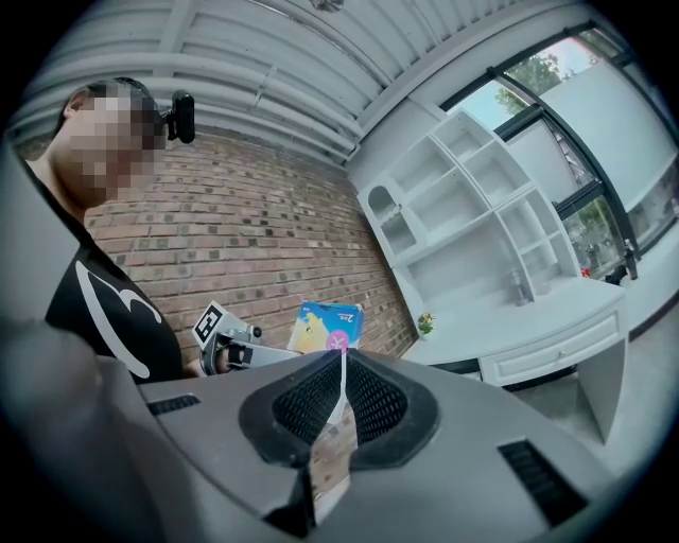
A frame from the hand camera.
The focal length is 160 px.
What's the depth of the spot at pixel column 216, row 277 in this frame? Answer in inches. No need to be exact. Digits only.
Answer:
20
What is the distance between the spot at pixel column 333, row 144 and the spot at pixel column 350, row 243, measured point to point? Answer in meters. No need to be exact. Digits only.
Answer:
1.19
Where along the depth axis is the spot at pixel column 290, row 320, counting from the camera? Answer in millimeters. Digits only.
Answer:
627
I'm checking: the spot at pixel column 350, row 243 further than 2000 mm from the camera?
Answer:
No.
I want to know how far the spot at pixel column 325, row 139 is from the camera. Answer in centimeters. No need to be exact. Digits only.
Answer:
137
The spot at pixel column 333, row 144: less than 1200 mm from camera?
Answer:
No.
